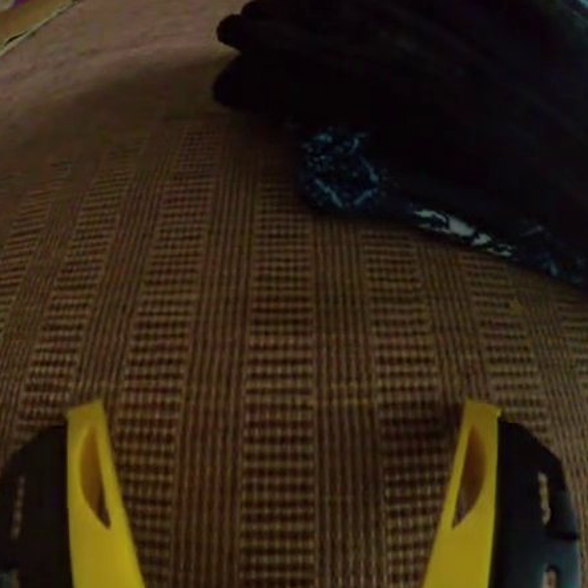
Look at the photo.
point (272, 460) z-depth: 18.0 centimeters
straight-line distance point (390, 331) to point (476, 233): 10.6 centimeters
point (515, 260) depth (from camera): 25.7 centimeters
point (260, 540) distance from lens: 15.6 centimeters
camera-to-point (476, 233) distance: 25.8 centimeters
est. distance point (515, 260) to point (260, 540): 25.5 centimeters
